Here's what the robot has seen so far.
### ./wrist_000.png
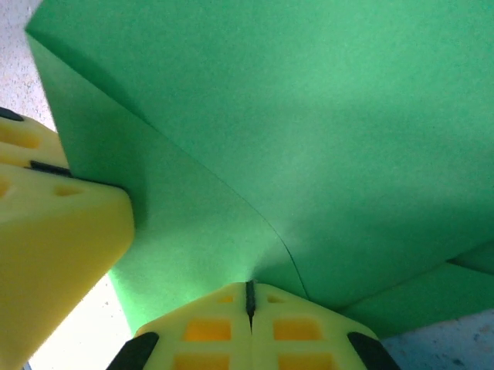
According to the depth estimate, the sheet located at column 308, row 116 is 7 cm from the camera.
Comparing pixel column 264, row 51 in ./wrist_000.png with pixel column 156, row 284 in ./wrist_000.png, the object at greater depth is pixel column 156, row 284 in ./wrist_000.png.
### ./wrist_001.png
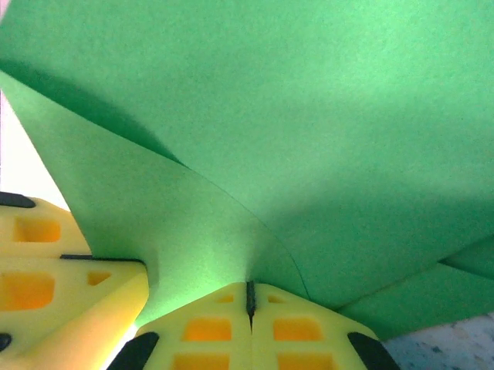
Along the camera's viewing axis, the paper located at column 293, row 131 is 7 cm out.
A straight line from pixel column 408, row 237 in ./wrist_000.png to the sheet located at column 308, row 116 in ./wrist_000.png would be 4 cm long.
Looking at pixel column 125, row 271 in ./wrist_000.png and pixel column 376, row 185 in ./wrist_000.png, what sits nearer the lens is pixel column 376, row 185 in ./wrist_000.png.
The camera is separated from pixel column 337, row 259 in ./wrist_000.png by 7 cm.
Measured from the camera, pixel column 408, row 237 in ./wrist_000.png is 6 cm away.
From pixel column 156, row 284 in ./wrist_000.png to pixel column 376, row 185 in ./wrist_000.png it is 8 cm.
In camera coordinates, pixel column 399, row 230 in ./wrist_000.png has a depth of 6 cm.
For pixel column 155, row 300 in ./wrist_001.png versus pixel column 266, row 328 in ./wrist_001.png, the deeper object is pixel column 155, row 300 in ./wrist_001.png.
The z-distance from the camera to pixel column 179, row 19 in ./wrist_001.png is 6 cm.
